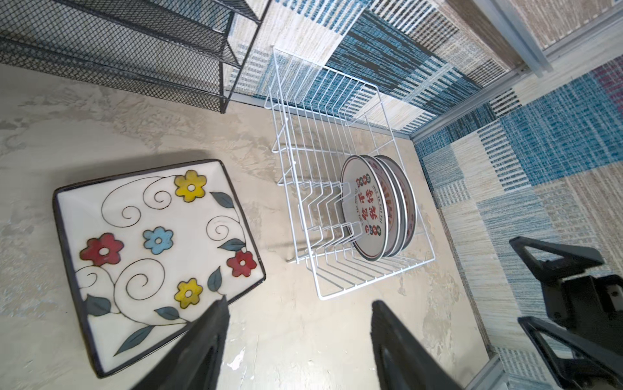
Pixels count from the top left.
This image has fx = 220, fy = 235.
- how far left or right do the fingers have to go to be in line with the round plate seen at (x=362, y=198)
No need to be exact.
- 13 cm to the right
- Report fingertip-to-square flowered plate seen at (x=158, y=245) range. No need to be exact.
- 28 cm
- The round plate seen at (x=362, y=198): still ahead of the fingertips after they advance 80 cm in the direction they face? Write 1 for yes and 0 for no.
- 0
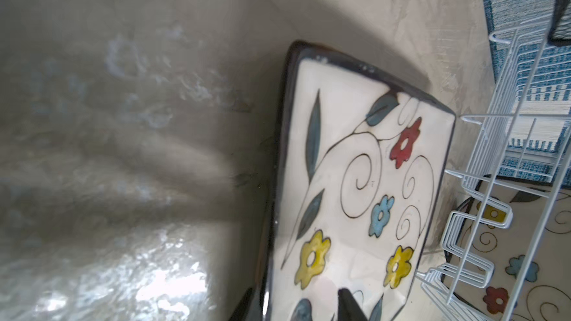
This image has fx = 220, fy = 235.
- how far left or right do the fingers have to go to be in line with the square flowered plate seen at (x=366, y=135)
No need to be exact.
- 4 cm to the right
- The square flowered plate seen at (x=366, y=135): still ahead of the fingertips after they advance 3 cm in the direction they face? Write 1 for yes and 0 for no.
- 1
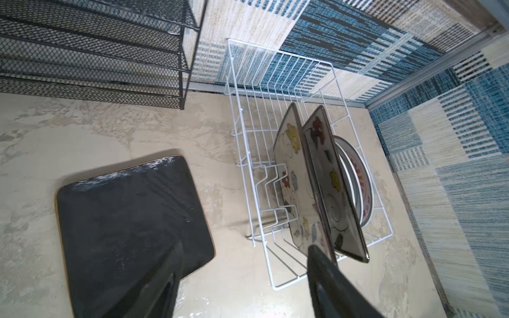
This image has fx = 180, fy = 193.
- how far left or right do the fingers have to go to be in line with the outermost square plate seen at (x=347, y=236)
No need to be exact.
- 15 cm to the right
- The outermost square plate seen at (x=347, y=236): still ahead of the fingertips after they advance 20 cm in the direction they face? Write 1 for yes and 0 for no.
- 0
